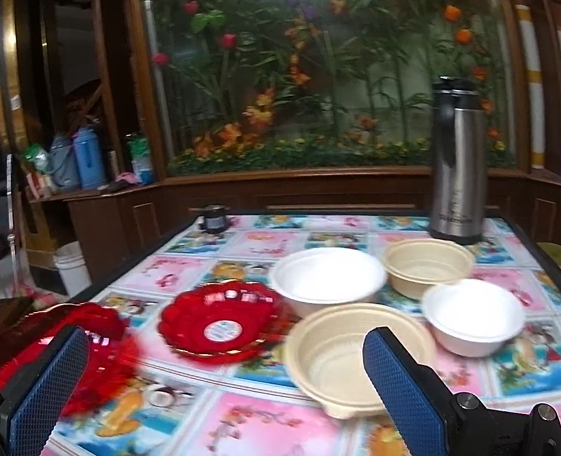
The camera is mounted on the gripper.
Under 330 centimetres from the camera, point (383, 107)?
Yes
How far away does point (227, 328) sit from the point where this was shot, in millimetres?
Point (227, 328) sits about 405 millimetres away.
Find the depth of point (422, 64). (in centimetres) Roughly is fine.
It's 123 centimetres away.
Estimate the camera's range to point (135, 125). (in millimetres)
Maybe 1648 millimetres.
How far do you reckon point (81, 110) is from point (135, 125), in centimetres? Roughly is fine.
My estimate is 63 centimetres.
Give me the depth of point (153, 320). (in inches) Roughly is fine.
17 inches or so.
